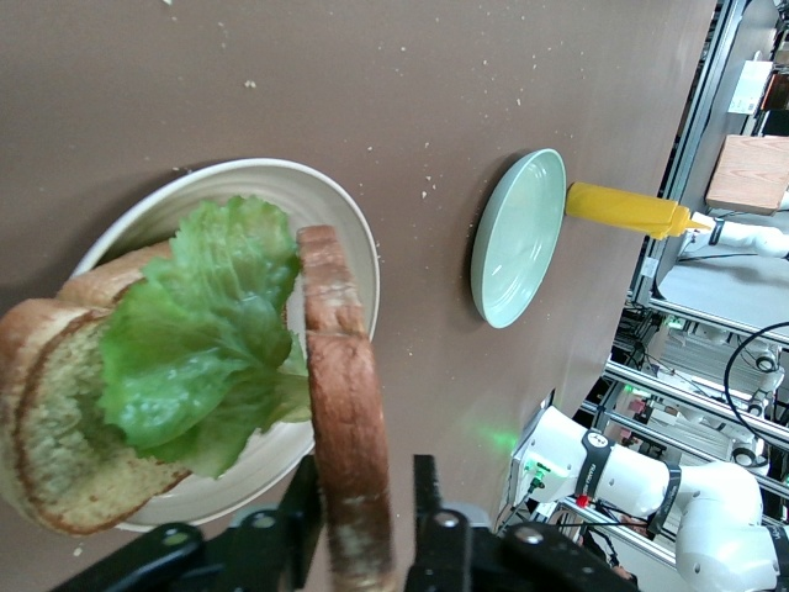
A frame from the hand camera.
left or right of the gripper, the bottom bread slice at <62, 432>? left
